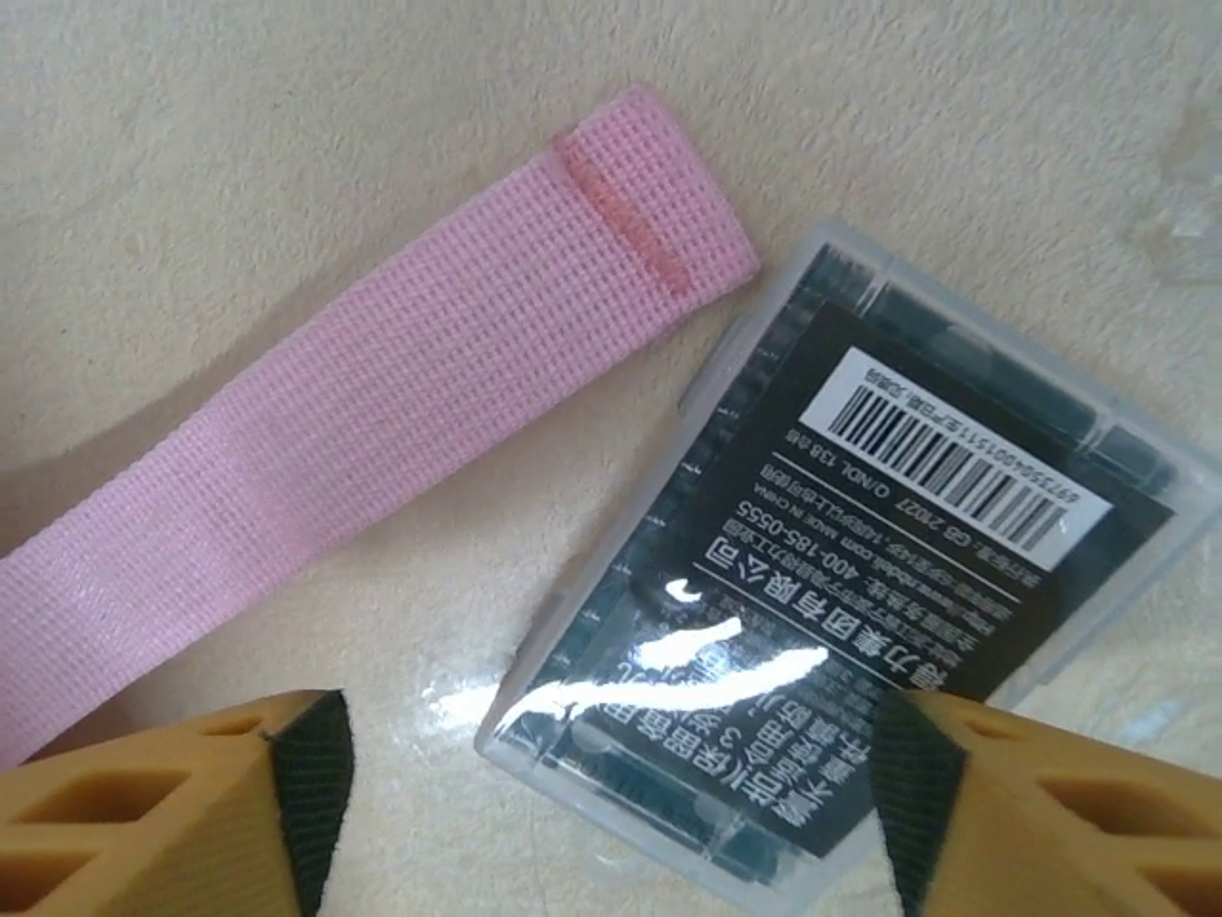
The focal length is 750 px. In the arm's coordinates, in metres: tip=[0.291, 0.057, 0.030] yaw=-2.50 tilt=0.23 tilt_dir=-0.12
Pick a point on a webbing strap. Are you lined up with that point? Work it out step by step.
Webbing strap: pixel (382, 440)
Where the gripper would land: (626, 672)
Offset right in the picture ≈ -0.035 m
Offset up in the picture ≈ 0.031 m
Picture right, in the arm's axes = (cos(yaw), sin(yaw)) = (cos(-2.50), sin(-2.50)) = (-0.801, -0.598)
Picture up, in the arm's axes = (-sin(yaw), cos(yaw)) = (0.598, -0.801)
Move = offset right · picture right + offset up · picture up = -0.035 · (-0.801, -0.598) + 0.031 · (0.598, -0.801) = (0.047, -0.004) m
Goal = tip + move = (0.291, 0.057) + (0.047, -0.004) = (0.338, 0.053) m
Distance to move = √(0.047² + (-0.004)²) = 0.047 m
Lined up (within 0.02 m)? 0.047 ≥ 0.02, so no
